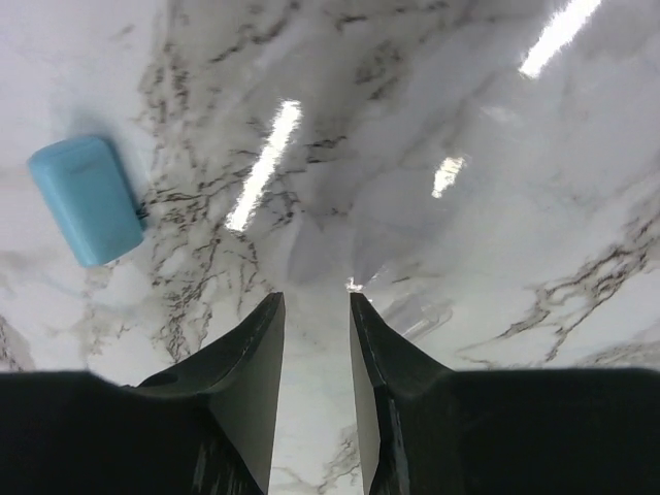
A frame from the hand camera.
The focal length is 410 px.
Between the surface at <330, 367> and the light blue cap at <86, 199>, the one closer to the camera is the light blue cap at <86, 199>.
Seen from the camera, the surface at <515, 246> lies at a depth of 13.7 cm.
Between the surface at <503, 462> and the surface at <334, 477>, the greater distance from the camera belongs to the surface at <334, 477>.
